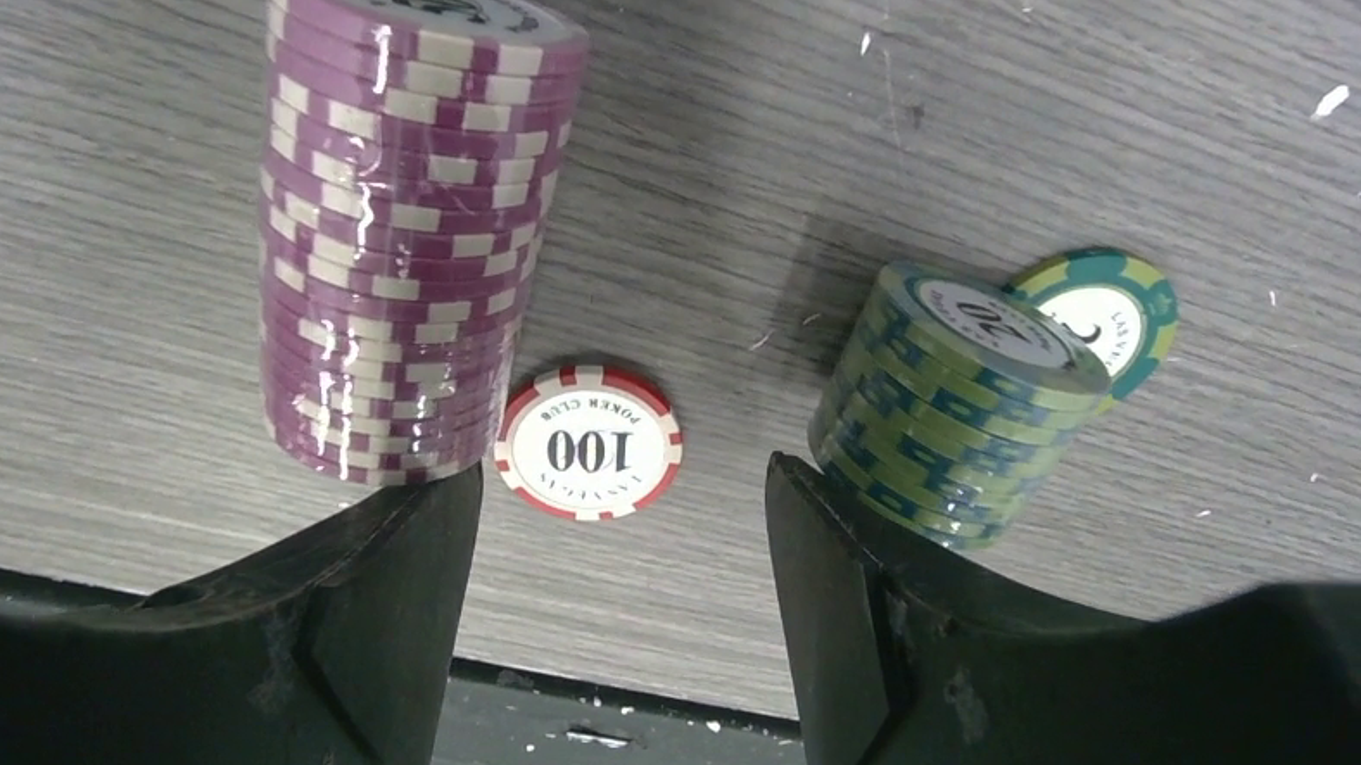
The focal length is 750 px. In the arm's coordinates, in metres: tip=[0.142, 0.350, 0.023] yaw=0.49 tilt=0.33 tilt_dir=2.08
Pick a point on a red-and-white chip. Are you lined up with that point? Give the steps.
Red-and-white chip: pixel (589, 444)
Going straight down, the gripper lands at: (618, 439)
Offset right in the picture ≈ -0.006 m
Offset up in the picture ≈ -0.001 m
Picture right, in the arm's axes = (cos(yaw), sin(yaw)) = (cos(0.49), sin(0.49)) = (0.882, 0.471)
Picture up, in the arm's axes = (-sin(yaw), cos(yaw)) = (-0.471, 0.882)
Move = offset right × picture right + offset up × picture up = -0.006 × (0.882, 0.471) + (-0.001) × (-0.471, 0.882) = (-0.005, -0.004) m
Target = tip + move = (0.142, 0.350) + (-0.005, -0.004) = (0.137, 0.346) m
Distance to move = √((-0.005)² + (-0.004)²) = 0.006 m
Lined up (within 0.02 m)? 0.006 < 0.02, so yes
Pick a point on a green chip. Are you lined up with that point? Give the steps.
Green chip: pixel (1094, 289)
Going straight down, the gripper lands at: (618, 439)
Offset right in the picture ≈ 0.090 m
Offset up in the picture ≈ 0.035 m
Picture right, in the arm's axes = (cos(yaw), sin(yaw)) = (cos(0.49), sin(0.49)) = (0.882, 0.471)
Picture up, in the arm's axes = (-sin(yaw), cos(yaw)) = (-0.471, 0.882)
Move = offset right × picture right + offset up × picture up = 0.090 × (0.882, 0.471) + 0.035 × (-0.471, 0.882) = (0.063, 0.073) m
Target = tip + move = (0.142, 0.350) + (0.063, 0.073) = (0.205, 0.423) m
Distance to move = √(0.063² + 0.073²) = 0.096 m
Lined up (within 0.02 m)? 0.096 ≥ 0.02, so no
